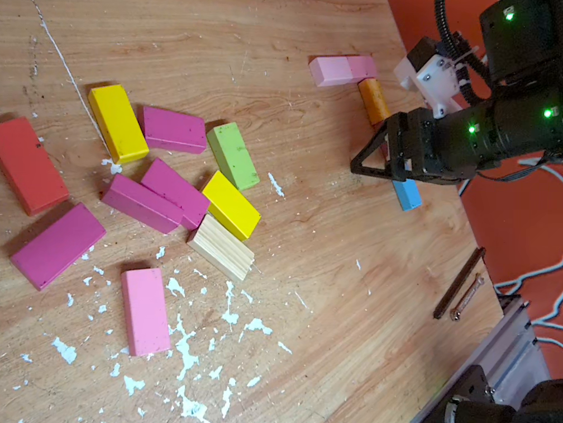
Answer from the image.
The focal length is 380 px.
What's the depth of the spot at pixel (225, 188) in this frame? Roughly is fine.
0.34 m
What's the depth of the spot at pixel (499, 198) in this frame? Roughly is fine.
0.72 m
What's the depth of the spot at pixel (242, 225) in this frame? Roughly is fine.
0.34 m
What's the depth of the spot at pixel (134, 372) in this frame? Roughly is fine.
0.26 m
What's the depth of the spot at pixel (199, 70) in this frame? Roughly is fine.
0.38 m
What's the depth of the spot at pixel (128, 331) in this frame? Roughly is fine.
0.26 m
